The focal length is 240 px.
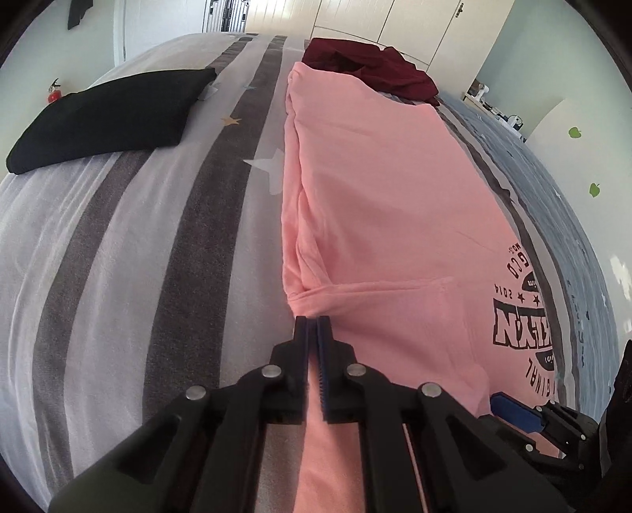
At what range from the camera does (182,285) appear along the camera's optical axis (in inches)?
4.92

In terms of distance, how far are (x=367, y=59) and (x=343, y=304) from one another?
0.526 m

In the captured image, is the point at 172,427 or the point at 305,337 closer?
the point at 172,427

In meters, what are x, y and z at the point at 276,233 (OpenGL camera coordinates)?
(-0.022, 0.016, -0.156)

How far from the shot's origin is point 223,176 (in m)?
0.171

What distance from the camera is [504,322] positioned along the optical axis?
0.521 ft

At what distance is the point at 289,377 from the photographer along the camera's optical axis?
0.076 m

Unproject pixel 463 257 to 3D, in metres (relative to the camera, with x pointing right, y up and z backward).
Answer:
(0.137, 0.000, -0.186)

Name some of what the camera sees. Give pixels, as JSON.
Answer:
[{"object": "folded black garment", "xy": [107, 118]}]

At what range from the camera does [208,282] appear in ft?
0.426

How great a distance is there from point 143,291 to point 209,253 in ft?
0.156

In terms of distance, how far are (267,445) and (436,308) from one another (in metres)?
0.133

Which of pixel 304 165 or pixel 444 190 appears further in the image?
pixel 444 190

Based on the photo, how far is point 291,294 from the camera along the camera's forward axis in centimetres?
12.9

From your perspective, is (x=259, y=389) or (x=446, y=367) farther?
(x=446, y=367)

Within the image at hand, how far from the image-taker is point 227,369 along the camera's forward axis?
0.357 feet

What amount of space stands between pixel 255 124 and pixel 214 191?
11.0cm

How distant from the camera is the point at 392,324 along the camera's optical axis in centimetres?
13.2
